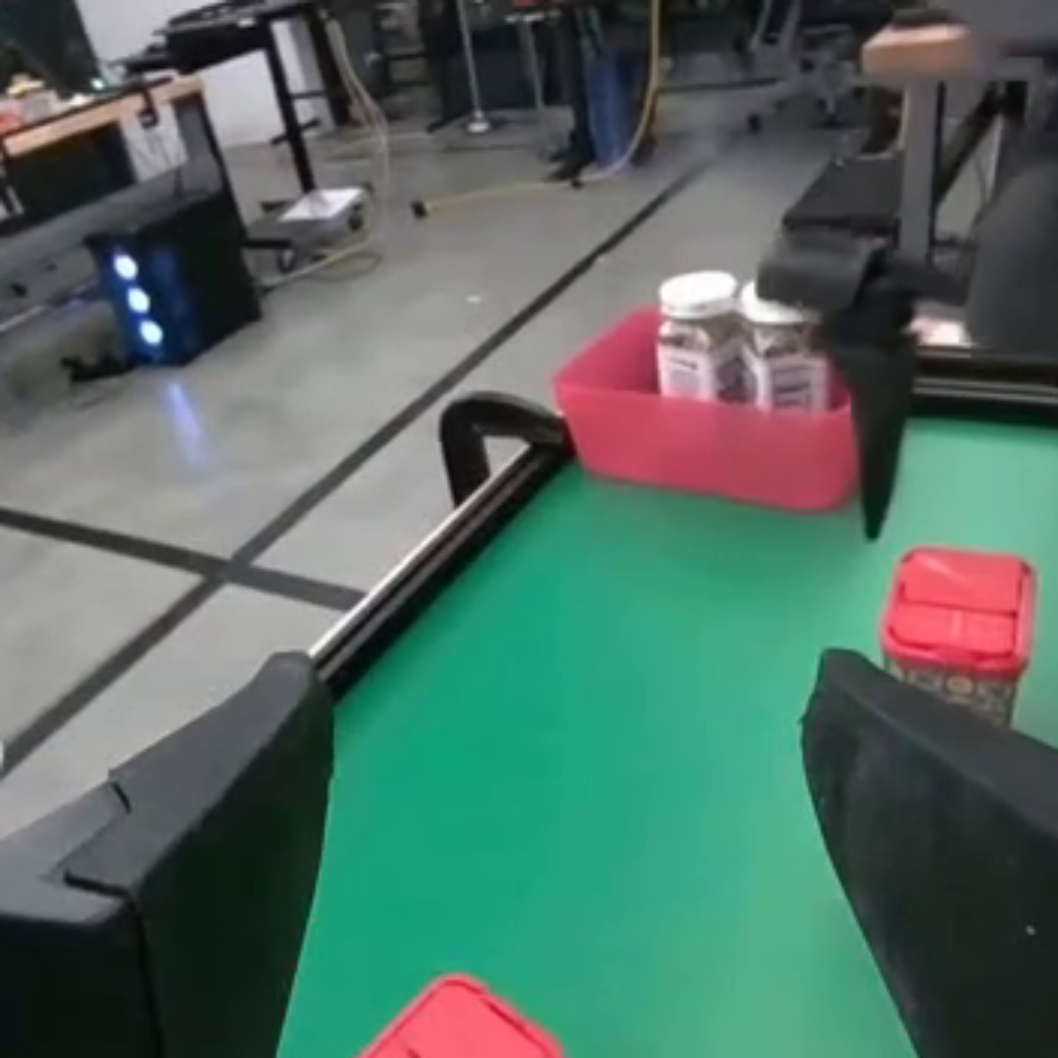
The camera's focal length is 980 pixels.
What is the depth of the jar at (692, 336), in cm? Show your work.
Actual size ≈ 5.3 cm
Edge pixels: (659, 336), (743, 336)
Size in pixels = 743 − 659 = 84 px
Depth = focal length × actual size / size in pixels = 980 × 5.3 / 84 = 61.8 cm
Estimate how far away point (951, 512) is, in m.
0.55
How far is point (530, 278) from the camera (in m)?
3.77
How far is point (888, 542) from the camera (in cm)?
54.1
